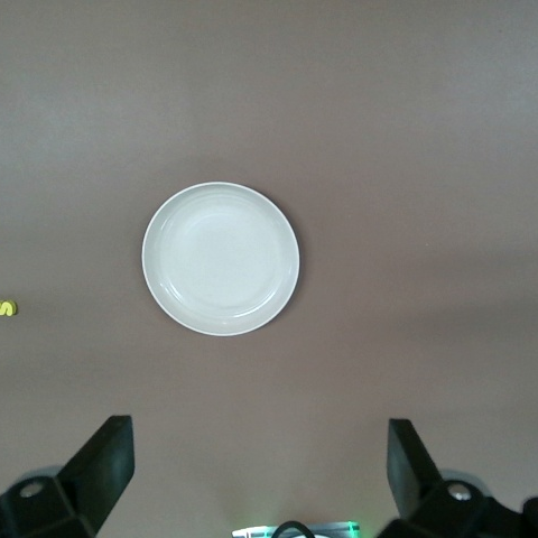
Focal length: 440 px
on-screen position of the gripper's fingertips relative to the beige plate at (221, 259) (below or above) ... Below
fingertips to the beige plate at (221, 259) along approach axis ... 40.8 cm
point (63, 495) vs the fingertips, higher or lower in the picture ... Lower
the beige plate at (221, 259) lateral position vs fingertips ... Left by 7.9 cm
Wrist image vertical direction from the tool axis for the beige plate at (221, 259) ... Up
